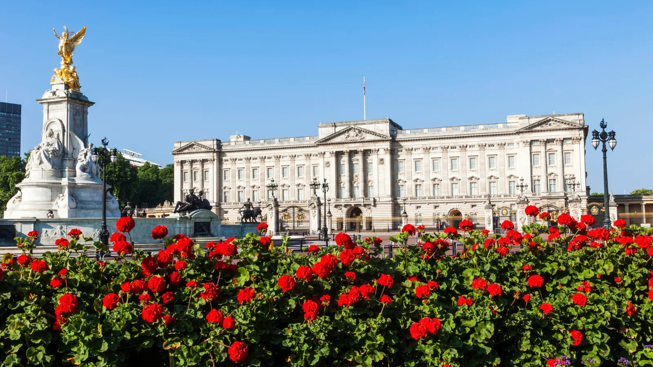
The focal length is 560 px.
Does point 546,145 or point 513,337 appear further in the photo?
point 546,145

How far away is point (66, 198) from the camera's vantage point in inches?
1077

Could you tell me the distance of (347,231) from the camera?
75312 millimetres

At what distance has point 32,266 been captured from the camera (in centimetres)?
683

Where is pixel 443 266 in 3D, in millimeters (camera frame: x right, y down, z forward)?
(1660, 1171, 7902)

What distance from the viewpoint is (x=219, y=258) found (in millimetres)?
7578

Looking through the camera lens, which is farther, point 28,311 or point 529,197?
point 529,197

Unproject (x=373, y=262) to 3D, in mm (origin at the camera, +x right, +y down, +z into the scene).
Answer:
(652, 1100, 7727)

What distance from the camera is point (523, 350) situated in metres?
6.93

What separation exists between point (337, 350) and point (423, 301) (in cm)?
136

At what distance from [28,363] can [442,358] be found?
4.54m

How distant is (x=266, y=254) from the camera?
309 inches

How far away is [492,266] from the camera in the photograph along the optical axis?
8203 mm

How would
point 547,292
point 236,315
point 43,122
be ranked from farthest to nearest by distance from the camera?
point 43,122 > point 547,292 > point 236,315

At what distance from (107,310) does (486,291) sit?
185 inches

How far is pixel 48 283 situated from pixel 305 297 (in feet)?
10.5

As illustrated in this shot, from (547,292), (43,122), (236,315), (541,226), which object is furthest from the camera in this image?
(43,122)

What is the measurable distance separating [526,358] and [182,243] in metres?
4.64

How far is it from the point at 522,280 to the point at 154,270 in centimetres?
515

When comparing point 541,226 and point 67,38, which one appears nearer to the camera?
point 541,226

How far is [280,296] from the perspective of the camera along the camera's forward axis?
671 cm

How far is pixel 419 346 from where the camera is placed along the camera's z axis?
6.43 m

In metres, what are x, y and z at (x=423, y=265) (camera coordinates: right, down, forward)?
(1.34, 1.13, 7.74)
